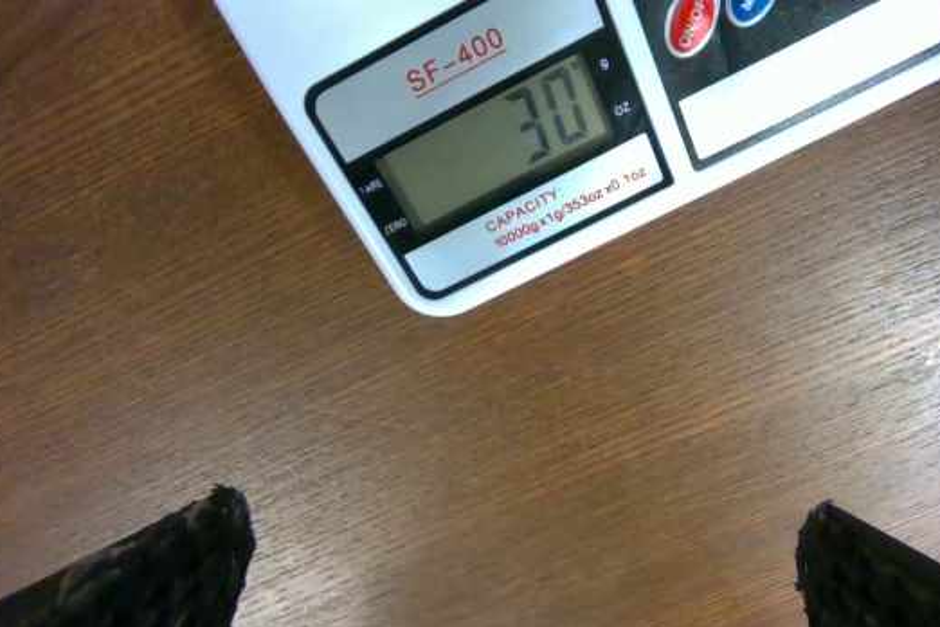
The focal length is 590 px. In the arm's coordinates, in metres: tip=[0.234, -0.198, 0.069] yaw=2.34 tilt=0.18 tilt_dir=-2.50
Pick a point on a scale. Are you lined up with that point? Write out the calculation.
Scale: at (512, 125)
Going straight down, the gripper lands at: (527, 364)
Error right in the picture ~ -0.004 m
Error up in the picture ~ 0.065 m
Picture right, in the arm's axes = (cos(yaw), sin(yaw)) = (cos(2.34), sin(2.34)) = (-0.696, 0.718)
Picture up, in the arm's axes = (-sin(yaw), cos(yaw)) = (-0.718, -0.696)
Move = error right * picture right + error up * picture up = -0.004 * (-0.696, 0.718) + 0.065 * (-0.718, -0.696) = (-0.044, -0.048) m
New position = tip + move = (0.234, -0.198) + (-0.044, -0.048) = (0.190, -0.246) m
Length of the move = sqrt((-0.044)**2 + (-0.048)**2) = 0.065 m
Lined up (within 0.02 m)? 0.065 >= 0.02, so no
